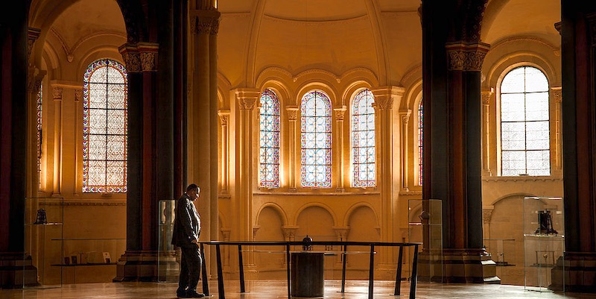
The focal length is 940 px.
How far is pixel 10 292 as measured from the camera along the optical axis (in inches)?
605

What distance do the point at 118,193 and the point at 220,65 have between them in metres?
5.08

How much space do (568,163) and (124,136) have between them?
16483mm

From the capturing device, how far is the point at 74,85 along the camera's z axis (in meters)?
28.0

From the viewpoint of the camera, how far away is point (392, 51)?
2945cm

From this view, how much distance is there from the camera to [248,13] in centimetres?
2903

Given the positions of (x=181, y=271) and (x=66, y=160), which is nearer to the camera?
(x=181, y=271)

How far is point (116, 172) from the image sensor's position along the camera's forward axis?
28703 mm

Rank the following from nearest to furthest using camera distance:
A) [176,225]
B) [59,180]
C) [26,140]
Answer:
[176,225] < [26,140] < [59,180]

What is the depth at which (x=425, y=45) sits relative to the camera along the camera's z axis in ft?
62.9

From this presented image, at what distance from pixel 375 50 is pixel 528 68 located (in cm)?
469

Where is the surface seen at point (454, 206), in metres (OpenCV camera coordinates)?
(3.11, 1.14, 18.75)

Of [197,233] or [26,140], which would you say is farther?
[26,140]

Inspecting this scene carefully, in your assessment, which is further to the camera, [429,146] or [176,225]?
[429,146]

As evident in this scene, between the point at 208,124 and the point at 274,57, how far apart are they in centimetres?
833

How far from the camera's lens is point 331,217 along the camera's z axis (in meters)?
30.7

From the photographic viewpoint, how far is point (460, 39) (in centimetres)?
1895

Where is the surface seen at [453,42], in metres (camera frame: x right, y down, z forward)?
(3.11, -2.13, 18.89)

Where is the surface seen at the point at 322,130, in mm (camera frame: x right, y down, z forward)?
(806, -620, 31453)

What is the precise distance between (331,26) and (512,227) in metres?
8.62

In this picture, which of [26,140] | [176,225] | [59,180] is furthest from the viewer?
[59,180]

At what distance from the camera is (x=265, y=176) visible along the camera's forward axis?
3095 cm

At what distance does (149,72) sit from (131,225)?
309cm
